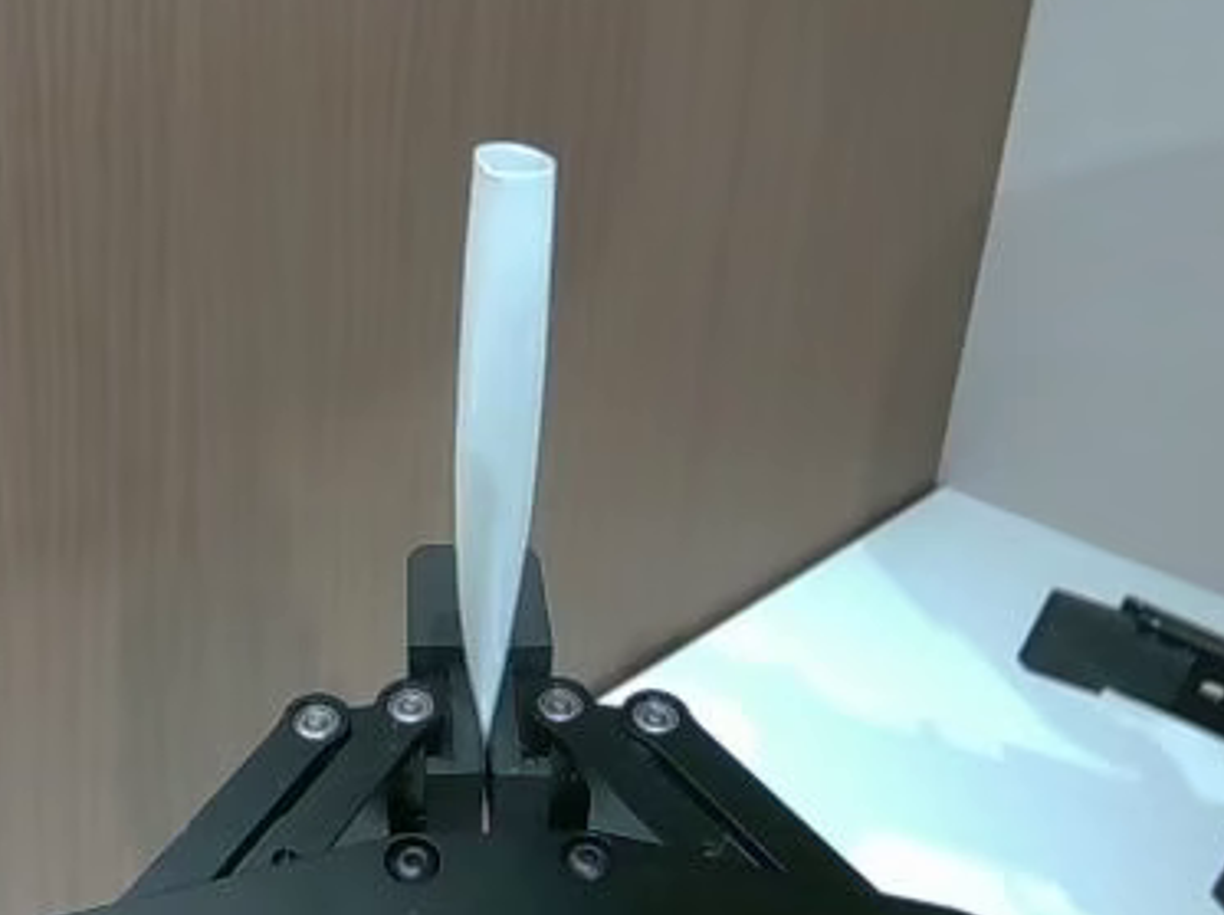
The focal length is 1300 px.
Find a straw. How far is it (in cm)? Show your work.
Pixel: (503, 398)
Edge pixels: (478, 725), (516, 146)
Size in pixels = sqrt((516 - 478)^2 + (725 - 146)^2) = 580 px
Actual size: about 7.1 cm
Distance from the camera = focal length * actual size / size in pixels = 1300 * 7.1 / 580 = 15.9 cm
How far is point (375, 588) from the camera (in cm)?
46.4
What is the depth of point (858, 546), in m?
0.738
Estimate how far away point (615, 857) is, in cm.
13.8
